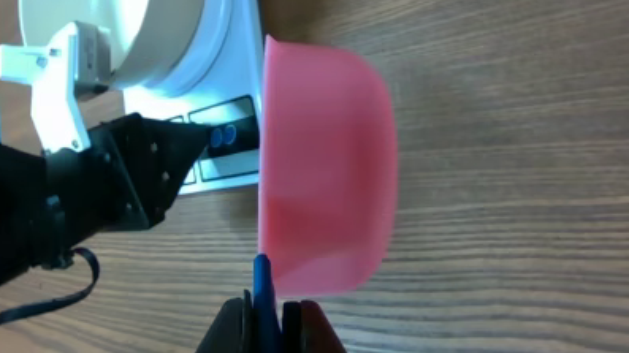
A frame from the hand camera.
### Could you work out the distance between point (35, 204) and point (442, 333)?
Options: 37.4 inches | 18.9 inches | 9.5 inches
9.5 inches

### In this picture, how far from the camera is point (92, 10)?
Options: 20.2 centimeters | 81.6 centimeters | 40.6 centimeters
40.6 centimeters

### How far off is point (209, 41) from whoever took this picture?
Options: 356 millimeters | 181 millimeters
356 millimeters

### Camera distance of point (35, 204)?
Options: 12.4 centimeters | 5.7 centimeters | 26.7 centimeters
26.7 centimeters

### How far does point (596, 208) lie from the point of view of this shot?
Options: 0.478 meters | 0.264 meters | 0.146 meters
0.264 meters

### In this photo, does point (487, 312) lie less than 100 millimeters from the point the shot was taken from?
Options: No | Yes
No

